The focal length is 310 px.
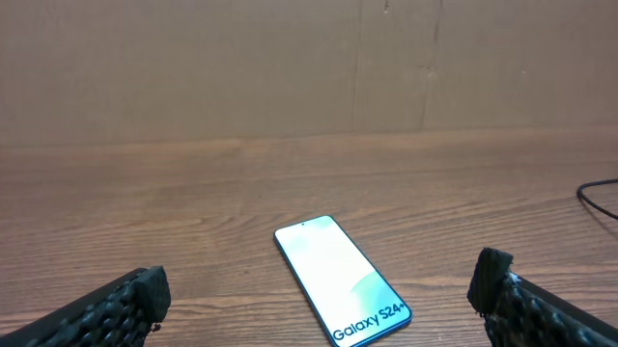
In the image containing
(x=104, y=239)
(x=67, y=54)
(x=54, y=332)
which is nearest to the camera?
(x=54, y=332)

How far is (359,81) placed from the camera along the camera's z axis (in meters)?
0.582

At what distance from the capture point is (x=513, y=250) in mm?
342

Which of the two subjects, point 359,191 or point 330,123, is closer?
point 359,191

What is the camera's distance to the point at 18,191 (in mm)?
441

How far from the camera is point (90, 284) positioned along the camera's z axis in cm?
30.2

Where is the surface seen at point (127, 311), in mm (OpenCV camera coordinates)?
(-46, 35, 78)

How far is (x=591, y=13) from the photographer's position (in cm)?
57.1

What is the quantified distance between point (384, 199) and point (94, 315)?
39.0cm

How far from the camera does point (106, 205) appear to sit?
0.412 m

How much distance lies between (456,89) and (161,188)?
21.95 inches

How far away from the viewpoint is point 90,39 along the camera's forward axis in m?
0.493

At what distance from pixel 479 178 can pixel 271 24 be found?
41.3cm

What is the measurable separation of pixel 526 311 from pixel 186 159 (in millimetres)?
524

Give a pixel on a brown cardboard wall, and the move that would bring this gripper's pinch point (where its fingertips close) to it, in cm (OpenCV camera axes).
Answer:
(309, 66), offset (0.0, -22.6, 46.3)

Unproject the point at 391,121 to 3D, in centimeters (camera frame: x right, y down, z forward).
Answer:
(16.3, -10.5, 62.6)

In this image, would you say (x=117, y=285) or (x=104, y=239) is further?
(x=104, y=239)

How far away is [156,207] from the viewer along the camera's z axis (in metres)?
0.410
